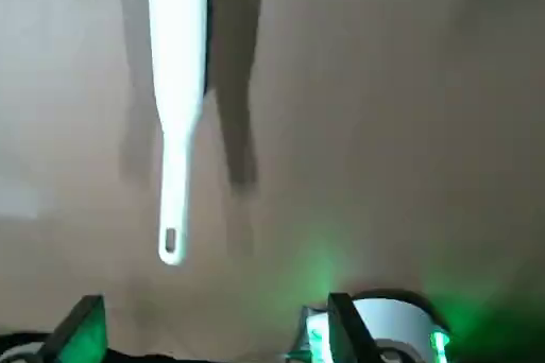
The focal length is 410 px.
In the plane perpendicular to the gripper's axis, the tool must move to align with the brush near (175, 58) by 0.040 m left and 0.108 m up.
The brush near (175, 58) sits 0.293 m from the camera.
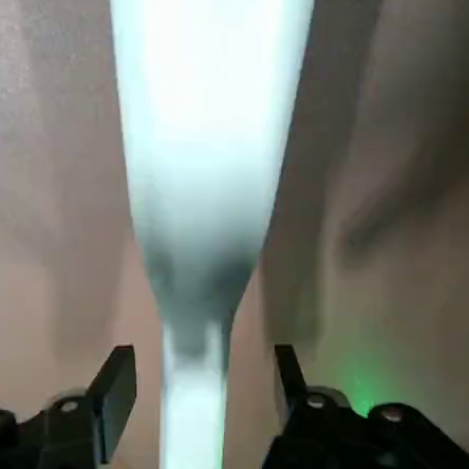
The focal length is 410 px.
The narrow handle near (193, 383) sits 0.137 m from the camera.
